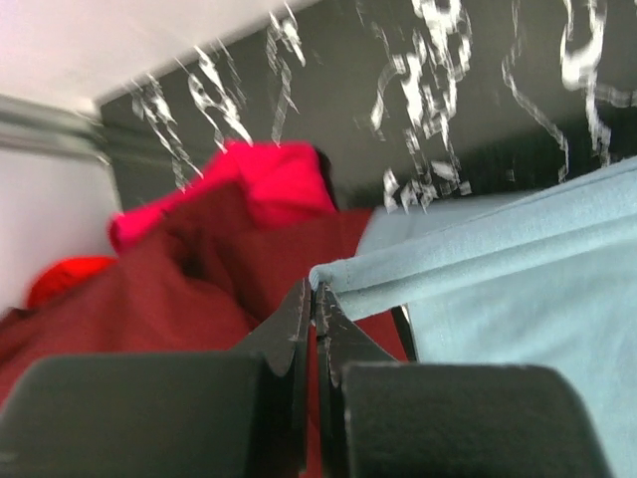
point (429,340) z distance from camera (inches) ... 9.3
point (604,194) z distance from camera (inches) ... 5.1
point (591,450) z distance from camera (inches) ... 1.2
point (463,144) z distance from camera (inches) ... 9.0
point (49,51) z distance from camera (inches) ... 9.7
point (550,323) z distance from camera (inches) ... 8.5
